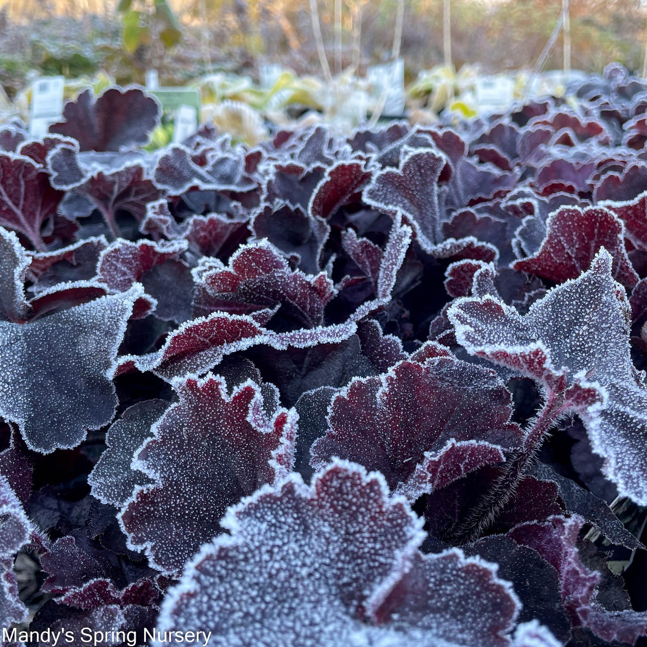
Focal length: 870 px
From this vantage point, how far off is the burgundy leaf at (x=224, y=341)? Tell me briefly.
The camera sees the burgundy leaf at (x=224, y=341) at a depth of 290 mm.
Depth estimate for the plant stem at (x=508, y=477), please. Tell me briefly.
The plant stem at (x=508, y=477) lies at roughly 276 mm from the camera.
